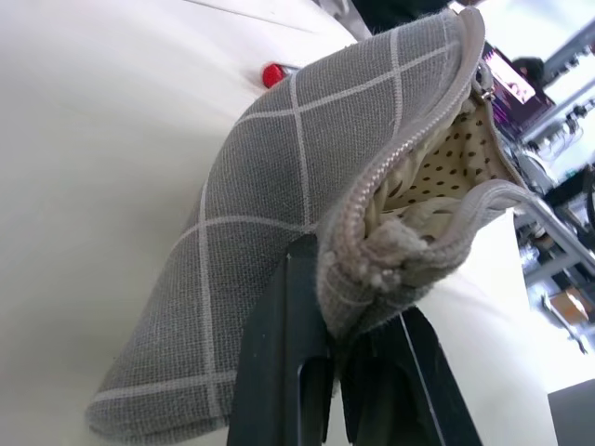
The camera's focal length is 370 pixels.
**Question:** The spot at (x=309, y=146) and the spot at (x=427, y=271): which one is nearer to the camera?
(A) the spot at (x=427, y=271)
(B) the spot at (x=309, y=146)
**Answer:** A

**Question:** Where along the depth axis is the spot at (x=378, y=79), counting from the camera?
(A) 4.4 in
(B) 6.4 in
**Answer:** A

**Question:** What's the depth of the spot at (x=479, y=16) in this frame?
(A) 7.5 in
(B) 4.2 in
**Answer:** B

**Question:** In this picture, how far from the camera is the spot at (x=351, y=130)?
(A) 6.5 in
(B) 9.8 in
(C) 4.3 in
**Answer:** C

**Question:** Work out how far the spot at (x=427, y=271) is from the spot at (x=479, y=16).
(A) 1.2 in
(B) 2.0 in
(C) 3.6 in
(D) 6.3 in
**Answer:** C

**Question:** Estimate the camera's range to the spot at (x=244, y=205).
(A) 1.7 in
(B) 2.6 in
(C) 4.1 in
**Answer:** C

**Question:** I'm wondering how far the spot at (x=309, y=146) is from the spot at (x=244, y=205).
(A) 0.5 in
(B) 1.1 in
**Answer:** B

